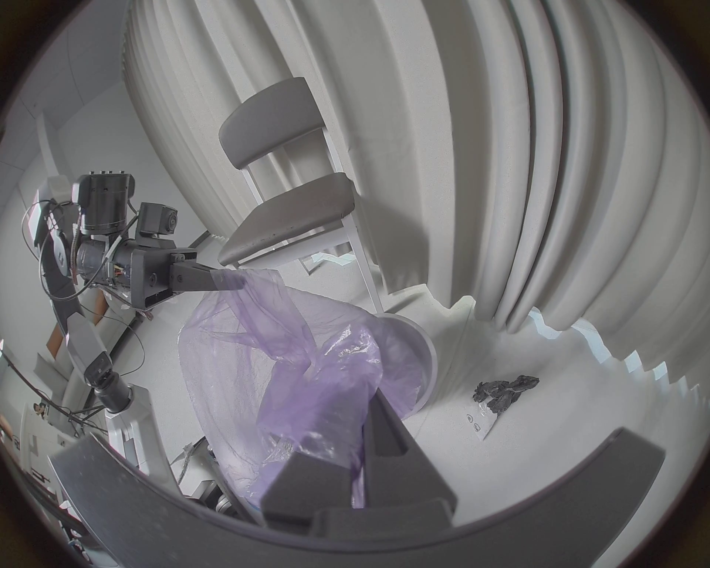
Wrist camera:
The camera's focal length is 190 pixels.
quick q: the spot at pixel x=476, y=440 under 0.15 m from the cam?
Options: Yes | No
No
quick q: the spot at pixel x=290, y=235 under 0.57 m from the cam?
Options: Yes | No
Yes
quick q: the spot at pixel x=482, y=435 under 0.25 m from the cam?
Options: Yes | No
No
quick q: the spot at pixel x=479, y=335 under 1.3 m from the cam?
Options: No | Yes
Yes
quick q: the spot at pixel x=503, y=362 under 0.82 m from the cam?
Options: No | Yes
Yes
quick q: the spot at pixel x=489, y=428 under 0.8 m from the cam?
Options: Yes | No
Yes
